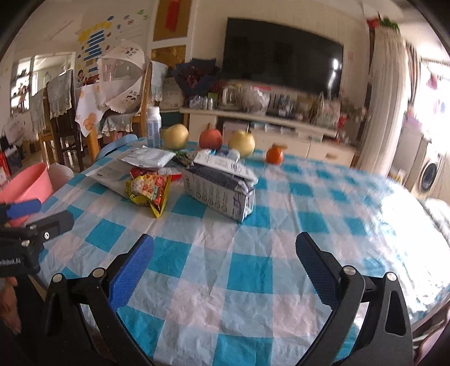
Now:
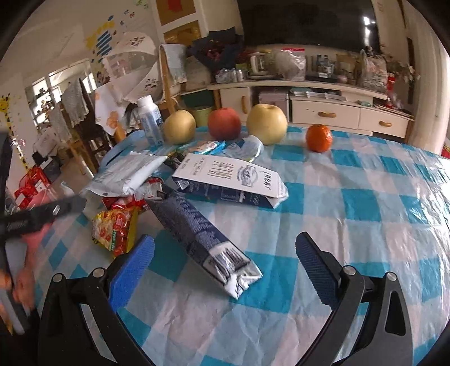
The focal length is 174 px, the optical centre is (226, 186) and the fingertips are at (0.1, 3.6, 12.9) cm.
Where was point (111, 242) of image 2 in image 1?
[153, 194]
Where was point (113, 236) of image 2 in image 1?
[155, 190]
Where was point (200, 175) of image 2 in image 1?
[211, 164]
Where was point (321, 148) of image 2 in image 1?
[276, 162]
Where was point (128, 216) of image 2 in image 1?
[165, 180]
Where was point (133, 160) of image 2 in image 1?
[152, 150]
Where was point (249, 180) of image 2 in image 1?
[237, 170]
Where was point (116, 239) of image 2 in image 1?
[157, 192]
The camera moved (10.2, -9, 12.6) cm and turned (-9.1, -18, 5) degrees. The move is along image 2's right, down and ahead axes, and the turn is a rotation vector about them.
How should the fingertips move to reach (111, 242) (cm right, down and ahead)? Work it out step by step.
Same point in image 1: (153, 194)
Lens distortion: too large to triangulate
Estimated depth ≈ 16.2 cm
Right of the camera ≈ -13.4 cm
Down from the camera ≈ 6.6 cm
Offset = (right, down, depth) - fingertips = (-13.4, 6.6, 16.2) - (0.1, 3.6, 12.9) = (-13.5, 3.0, 3.3) cm
Between the fingers? no
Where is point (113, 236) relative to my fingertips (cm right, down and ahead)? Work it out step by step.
Same point in image 1: (155, 190)
Lens distortion: too large to triangulate
Estimated depth ≈ 16.5 cm
Right of the camera ≈ -13.1 cm
Down from the camera ≈ 5.8 cm
Offset = (right, down, depth) - fingertips = (-13.1, 5.8, 16.5) - (0.1, 3.6, 12.9) = (-13.2, 2.2, 3.6) cm
Between the fingers? no
